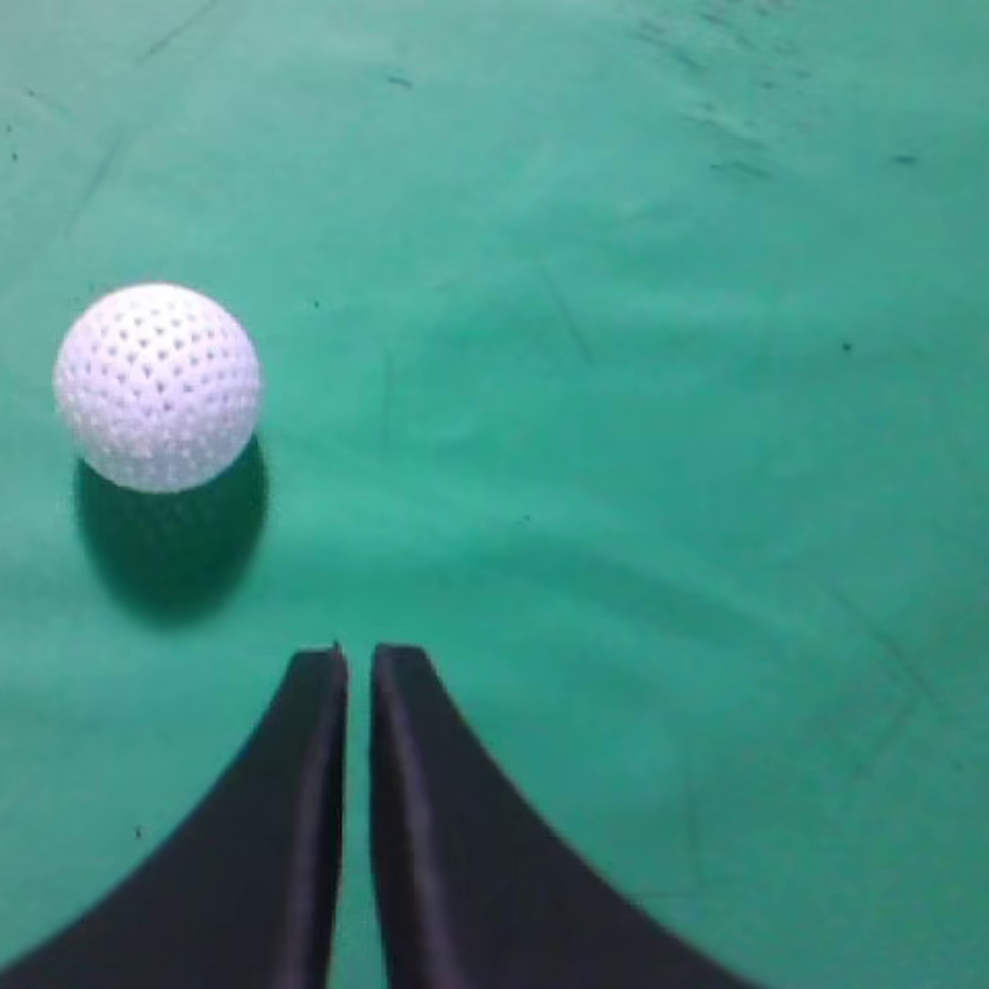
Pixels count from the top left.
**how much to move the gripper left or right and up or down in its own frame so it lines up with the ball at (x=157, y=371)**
Left by 3.7 centimeters, up by 2.3 centimeters.

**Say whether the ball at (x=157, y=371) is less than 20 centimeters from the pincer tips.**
Yes.

